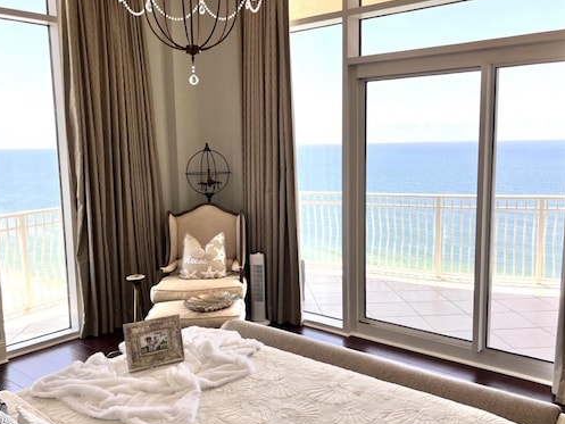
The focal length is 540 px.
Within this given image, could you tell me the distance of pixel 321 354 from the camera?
2685 mm

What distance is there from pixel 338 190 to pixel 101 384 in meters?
2.75

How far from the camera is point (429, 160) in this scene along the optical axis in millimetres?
4007

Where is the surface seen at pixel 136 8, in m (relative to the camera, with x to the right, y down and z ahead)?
(-1.23, -1.72, 4.56)

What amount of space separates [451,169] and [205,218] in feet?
6.85

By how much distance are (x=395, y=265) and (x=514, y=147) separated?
1456mm

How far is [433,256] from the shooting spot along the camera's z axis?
172 inches

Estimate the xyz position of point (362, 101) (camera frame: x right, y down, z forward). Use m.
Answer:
(0.61, -0.85, 4.18)

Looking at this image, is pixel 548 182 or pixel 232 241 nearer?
pixel 548 182

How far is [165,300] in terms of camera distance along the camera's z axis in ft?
13.1

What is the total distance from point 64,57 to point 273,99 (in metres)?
1.65

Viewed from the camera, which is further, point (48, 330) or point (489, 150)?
point (48, 330)

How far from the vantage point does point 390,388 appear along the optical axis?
2.11 m

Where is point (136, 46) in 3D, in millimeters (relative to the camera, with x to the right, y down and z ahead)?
(-1221, -1393, 4528)

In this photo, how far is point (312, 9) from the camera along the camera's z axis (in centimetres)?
438

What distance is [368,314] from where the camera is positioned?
173 inches

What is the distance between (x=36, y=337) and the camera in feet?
14.2

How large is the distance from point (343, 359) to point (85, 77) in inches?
118

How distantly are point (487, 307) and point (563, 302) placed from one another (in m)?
0.60

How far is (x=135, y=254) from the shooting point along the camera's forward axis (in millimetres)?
4640

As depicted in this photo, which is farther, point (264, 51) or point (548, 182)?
point (264, 51)
